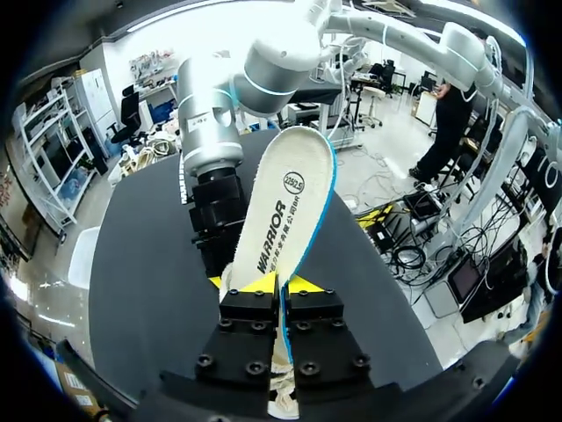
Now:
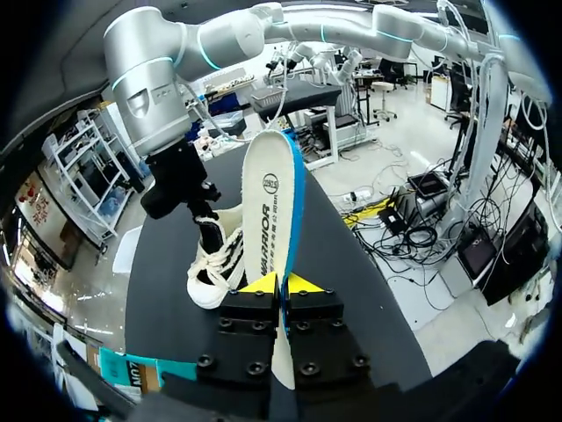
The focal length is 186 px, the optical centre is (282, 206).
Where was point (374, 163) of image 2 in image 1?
[359, 170]
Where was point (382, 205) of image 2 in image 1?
[368, 218]
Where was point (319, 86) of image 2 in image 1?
[317, 81]
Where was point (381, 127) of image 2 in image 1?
[366, 134]
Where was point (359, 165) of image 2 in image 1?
[344, 171]
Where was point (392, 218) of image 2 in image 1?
[380, 235]
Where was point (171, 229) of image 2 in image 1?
[134, 256]
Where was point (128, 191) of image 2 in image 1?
[91, 172]
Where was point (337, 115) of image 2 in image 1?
[329, 115]
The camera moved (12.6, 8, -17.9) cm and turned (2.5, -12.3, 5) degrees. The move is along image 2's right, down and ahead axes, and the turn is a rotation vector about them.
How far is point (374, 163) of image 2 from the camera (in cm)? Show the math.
In image 1: (359, 170)
Lens distortion: too large to triangulate
Depth by eye ≈ 166.1 cm
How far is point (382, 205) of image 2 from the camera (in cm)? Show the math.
In image 1: (368, 218)
Lens distortion: too large to triangulate
Depth by eye ≈ 124.8 cm
